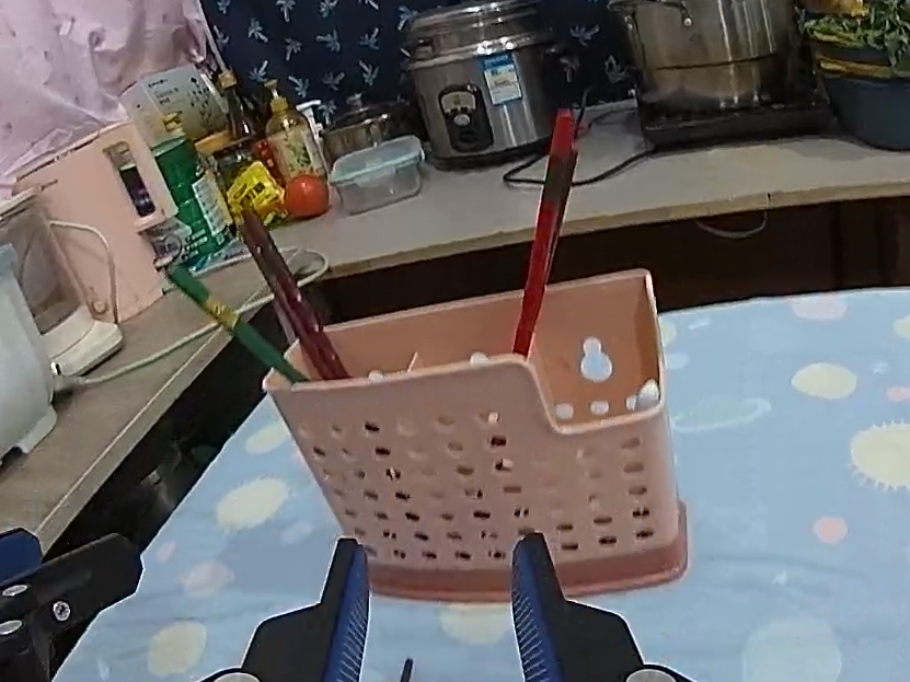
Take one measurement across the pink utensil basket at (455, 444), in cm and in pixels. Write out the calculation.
True size: about 15.8 cm
Edge pixels: (453, 303), (502, 598)
Apparent size = sqrt((502 - 453)^2 + (598 - 303)^2) = 299 px
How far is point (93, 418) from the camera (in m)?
0.584
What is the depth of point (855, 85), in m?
0.659
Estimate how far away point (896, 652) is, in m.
0.237
